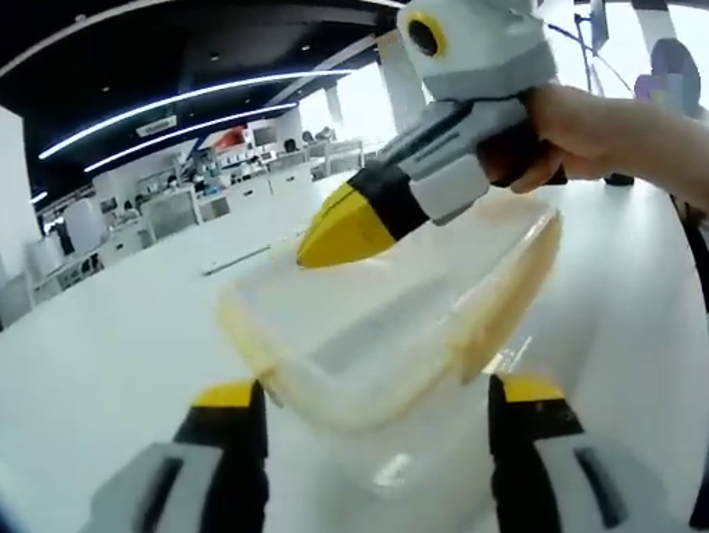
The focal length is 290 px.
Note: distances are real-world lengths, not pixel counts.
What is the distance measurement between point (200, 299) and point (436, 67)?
0.369 m

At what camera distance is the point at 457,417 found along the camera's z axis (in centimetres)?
13.7

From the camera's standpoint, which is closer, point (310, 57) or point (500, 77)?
point (500, 77)

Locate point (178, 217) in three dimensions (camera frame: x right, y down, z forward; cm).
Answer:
(-133.9, -34.5, 190.5)

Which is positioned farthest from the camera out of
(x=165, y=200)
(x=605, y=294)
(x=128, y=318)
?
(x=165, y=200)

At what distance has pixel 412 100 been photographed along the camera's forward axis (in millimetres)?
3901

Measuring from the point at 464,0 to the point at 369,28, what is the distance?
500.2 cm

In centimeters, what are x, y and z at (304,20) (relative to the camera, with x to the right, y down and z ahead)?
(-74.1, -327.0, 285.7)

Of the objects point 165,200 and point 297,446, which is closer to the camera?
point 297,446

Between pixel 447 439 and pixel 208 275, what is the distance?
16.59 inches

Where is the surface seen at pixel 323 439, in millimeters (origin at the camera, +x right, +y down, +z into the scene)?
(-18, 97, 144)

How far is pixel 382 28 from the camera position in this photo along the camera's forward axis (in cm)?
353.2

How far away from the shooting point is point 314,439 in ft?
0.474

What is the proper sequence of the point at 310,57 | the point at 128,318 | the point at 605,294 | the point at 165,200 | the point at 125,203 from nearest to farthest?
the point at 605,294 → the point at 128,318 → the point at 165,200 → the point at 310,57 → the point at 125,203

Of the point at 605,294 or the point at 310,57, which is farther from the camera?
the point at 310,57

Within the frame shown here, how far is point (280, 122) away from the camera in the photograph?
5696mm

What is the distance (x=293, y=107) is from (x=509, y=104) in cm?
661.0

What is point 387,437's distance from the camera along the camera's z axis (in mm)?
137

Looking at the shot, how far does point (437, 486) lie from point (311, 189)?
98.9cm

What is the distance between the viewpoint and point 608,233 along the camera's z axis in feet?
0.824

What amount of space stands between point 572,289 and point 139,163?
278.85 inches

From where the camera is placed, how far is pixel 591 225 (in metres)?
0.281

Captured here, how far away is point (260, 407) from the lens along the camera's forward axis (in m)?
0.095
